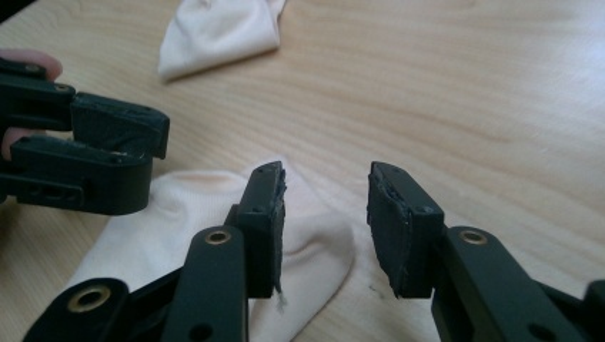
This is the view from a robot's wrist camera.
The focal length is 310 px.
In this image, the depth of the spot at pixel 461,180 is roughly 129 millimeters.
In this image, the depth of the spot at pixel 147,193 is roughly 121 millimeters.
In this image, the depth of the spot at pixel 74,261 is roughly 147 millimeters.
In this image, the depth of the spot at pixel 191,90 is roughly 199 millimeters.
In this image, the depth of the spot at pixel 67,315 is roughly 51 millimeters.
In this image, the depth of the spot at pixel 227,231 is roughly 71 millimeters.
